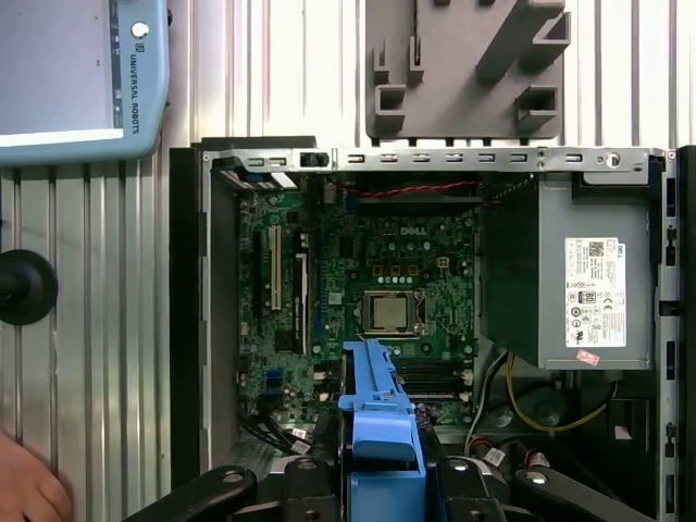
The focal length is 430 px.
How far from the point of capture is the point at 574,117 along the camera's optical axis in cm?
45.8

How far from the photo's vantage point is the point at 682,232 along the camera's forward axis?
0.290 meters

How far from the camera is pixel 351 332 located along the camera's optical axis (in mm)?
445

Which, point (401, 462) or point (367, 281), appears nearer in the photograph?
point (401, 462)

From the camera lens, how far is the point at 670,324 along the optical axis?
0.952ft

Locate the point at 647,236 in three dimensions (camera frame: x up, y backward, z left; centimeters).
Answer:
(2.1, -29.9, -21.0)

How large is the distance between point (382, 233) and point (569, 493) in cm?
35.7

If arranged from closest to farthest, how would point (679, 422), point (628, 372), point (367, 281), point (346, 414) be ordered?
point (346, 414), point (679, 422), point (628, 372), point (367, 281)

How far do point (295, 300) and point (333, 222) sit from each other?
0.107 meters

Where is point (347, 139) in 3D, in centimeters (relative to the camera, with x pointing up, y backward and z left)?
(13.5, -46.1, 0.1)

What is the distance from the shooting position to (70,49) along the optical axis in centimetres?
44.2

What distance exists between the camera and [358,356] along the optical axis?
217 mm

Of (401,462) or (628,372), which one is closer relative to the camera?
(401,462)

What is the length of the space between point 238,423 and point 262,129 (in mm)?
311

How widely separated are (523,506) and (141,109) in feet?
1.510

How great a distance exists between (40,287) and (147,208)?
14.5 cm

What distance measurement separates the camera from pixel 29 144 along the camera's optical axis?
17.32 inches

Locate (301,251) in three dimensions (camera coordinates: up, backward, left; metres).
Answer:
(0.013, -0.385, 0.041)

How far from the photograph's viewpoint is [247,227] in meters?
0.447

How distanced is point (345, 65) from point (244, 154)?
0.229m

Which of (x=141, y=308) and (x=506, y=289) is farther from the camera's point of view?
(x=141, y=308)

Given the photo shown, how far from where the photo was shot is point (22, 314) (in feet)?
1.530

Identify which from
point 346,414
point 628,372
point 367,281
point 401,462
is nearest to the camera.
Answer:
point 401,462
